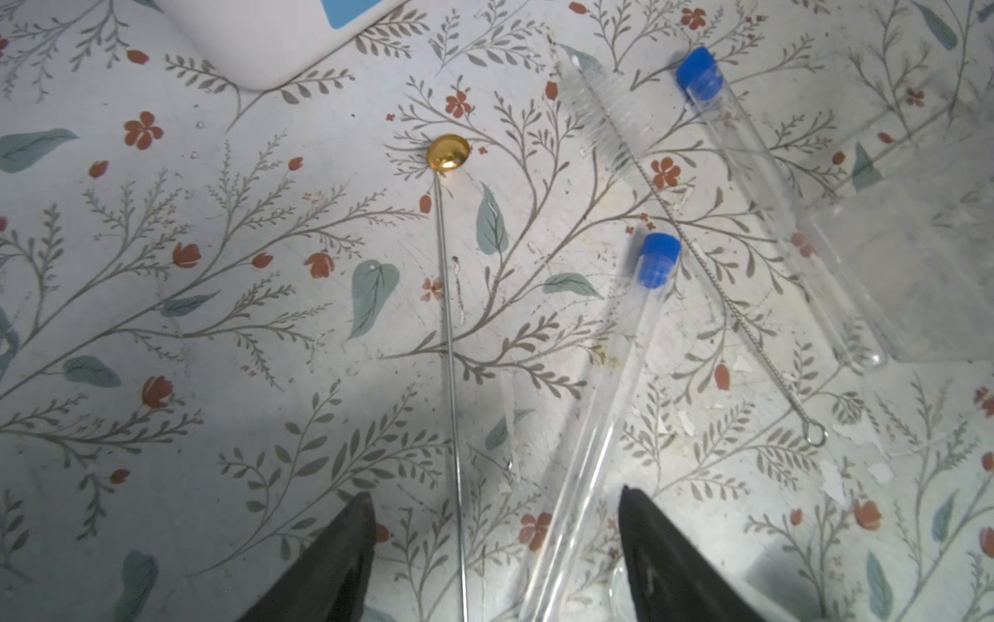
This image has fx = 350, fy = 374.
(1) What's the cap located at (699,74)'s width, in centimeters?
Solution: Around 2.2 centimeters across.
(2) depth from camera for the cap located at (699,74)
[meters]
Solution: It's 0.170 meters away.
